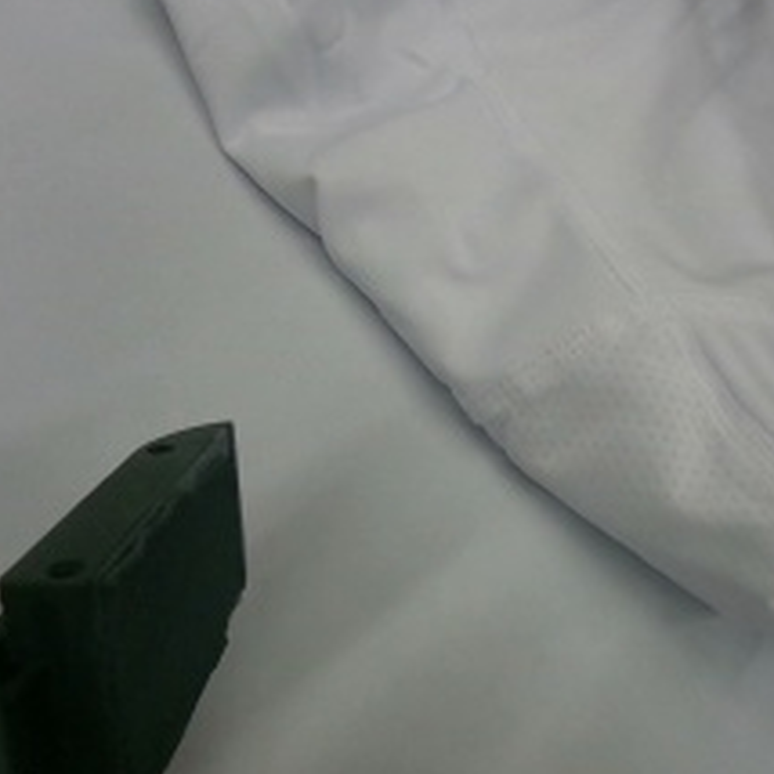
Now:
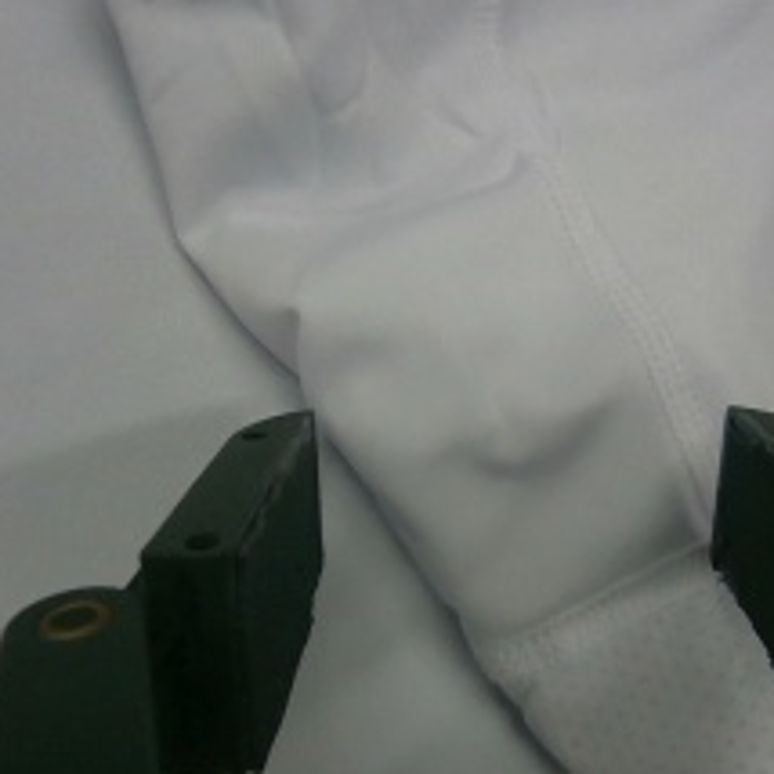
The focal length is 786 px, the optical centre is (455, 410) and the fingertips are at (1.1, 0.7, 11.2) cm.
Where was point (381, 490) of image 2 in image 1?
[384, 300]
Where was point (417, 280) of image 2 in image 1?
[399, 153]
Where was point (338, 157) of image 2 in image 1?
[329, 82]
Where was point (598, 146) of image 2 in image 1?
[527, 67]
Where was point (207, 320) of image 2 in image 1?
[248, 202]
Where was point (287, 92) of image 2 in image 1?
[291, 38]
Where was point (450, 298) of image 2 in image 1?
[424, 163]
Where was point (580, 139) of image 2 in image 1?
[512, 63]
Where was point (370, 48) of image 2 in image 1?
[346, 6]
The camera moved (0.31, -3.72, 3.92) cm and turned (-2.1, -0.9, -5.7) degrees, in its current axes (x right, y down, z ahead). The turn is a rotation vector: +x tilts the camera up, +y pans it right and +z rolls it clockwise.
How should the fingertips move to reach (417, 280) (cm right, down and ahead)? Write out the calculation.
Match in image 1: (399, 153)
Lens distortion: small
With the camera's turn undone = (399, 153) rotated by (2.1, 0.9, 5.7) degrees = (438, 117)
Disparity in y = 117 - 280 = -163 px
Pixels from centre = 117 - 410 = -293 px
Depth = (focal length * move down - pixels from centre * move ahead) / disparity = (786 * (-3.72) - (-293) * 3.92) / (-163) = (-2923.92 - (-1148.56)) / (-163) = -1775.36 / (-163) = 10.9 cm
Right of the camera = (x - centre x) * depth / focal length = (417 - 455) * 10.9 / 786 = -0.5 cm
Down from the camera = (y - centre y) * depth / focal length = (280 - 410) * 10.9 / 786 = -1.8 cm
From the fingertips = (right, down, depth) - fingertips = (-0.5, -1.8, 10.9) - (1.1, 0.7, 11.2) = (-1.6, -2.5, -0.3) cm
If I closed now, would that point be between the fingertips? no
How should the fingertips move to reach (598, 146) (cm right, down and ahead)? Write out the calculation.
Match in image 1: (527, 67)
Lens distortion: small
With the camera's turn undone = (527, 67) rotated by (2.1, 0.9, 5.7) degrees = (577, 41)
Disparity in y = 41 - 146 = -105 px
Pixels from centre = 41 - 410 = -369 px
Depth = (focal length * move down - pixels from centre * move ahead) / disparity = (786 * (-3.72) - (-369) * 3.92) / (-105) = (-2923.92 - (-1446.48)) / (-105) = -1477.44 / (-105) = 14.1 cm
Right of the camera = (x - centre x) * depth / focal length = (598 - 455) * 14.1 / 786 = 2.6 cm
Down from the camera = (y - centre y) * depth / focal length = (146 - 410) * 14.1 / 786 = -4.7 cm
From the fingertips = (right, down, depth) - fingertips = (2.6, -4.7, 14.1) - (1.1, 0.7, 11.2) = (1.5, -5.4, 2.9) cm
If I closed now, would that point be between the fingertips? no
